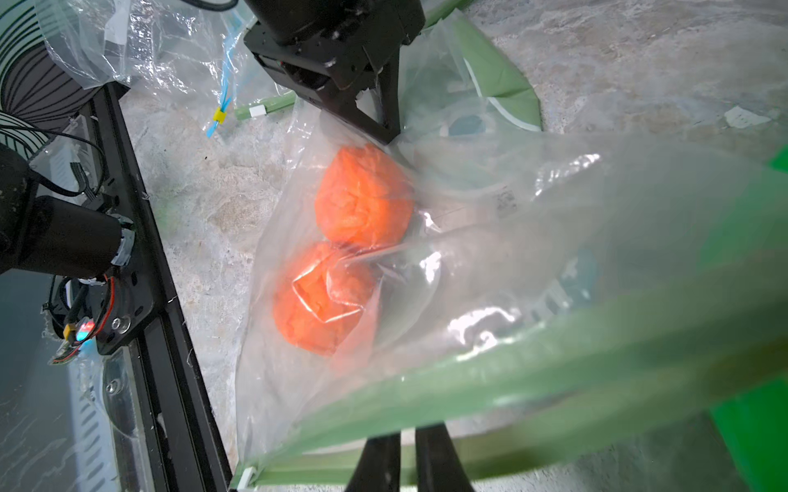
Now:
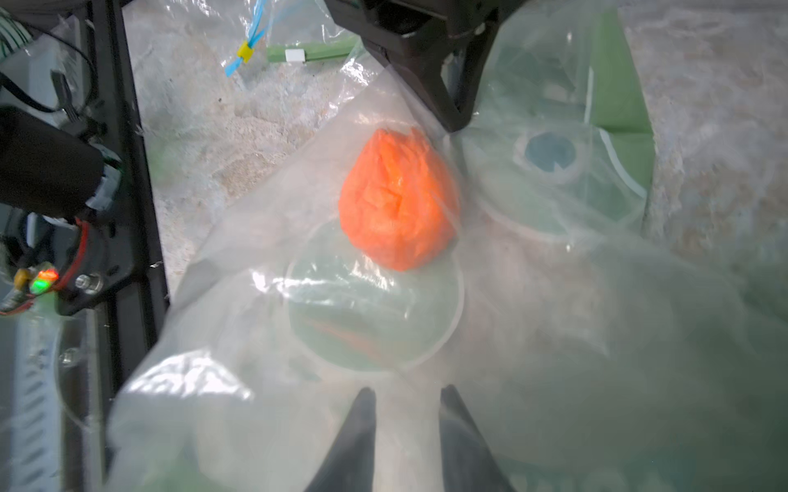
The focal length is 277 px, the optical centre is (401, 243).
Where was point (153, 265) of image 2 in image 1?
[170, 300]
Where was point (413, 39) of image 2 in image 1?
[324, 90]
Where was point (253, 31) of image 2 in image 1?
[223, 98]
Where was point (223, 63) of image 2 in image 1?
[204, 128]
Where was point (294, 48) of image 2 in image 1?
[256, 105]
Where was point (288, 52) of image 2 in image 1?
[252, 109]
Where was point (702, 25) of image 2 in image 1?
[569, 20]
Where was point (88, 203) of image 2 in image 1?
[112, 262]
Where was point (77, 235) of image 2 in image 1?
[107, 289]
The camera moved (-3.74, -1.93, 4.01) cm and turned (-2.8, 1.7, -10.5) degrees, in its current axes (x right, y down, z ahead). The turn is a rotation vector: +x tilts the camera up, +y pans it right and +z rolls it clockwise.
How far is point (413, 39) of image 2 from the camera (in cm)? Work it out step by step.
Match in image 1: (324, 90)
Lens distortion: small, but non-square pixels can throw off triangulation
Depth ≈ 11.1 cm
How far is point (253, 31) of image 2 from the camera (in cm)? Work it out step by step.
Match in image 1: (223, 98)
Lens distortion: small, but non-square pixels can throw off triangulation
Depth ≈ 22.5 cm
